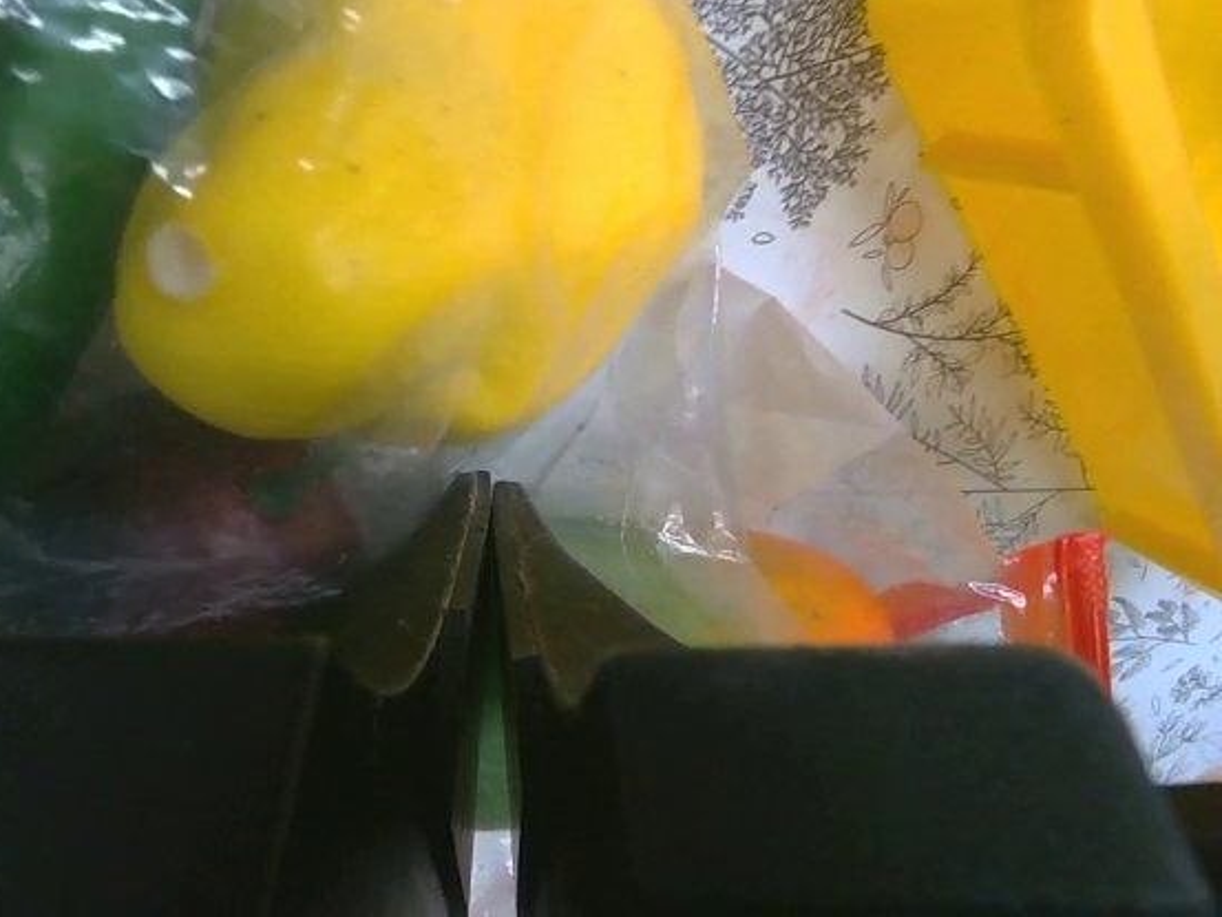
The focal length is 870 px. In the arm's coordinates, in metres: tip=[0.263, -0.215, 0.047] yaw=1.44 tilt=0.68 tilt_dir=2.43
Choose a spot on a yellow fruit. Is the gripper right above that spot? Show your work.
Yellow fruit: at (443, 199)
Where the gripper would land: (443, 452)
Gap right in the image ≈ -0.015 m
Gap up in the image ≈ 0.052 m
Image right, in the arm's axes = (cos(yaw), sin(yaw)) = (cos(1.44), sin(1.44)) = (0.130, 0.991)
Image up, in the arm's axes = (-sin(yaw), cos(yaw)) = (-0.991, 0.130)
Move = gap right · image right + gap up · image up = -0.015 · (0.130, 0.991) + 0.052 · (-0.991, 0.130) = (-0.053, -0.008) m
Goal = tip + move = (0.263, -0.215) + (-0.053, -0.008) = (0.210, -0.223) m
Length of the move = √((-0.053)² + (-0.008)²) = 0.054 m
Lined up (within 0.02 m)? 0.054 ≥ 0.02, so no
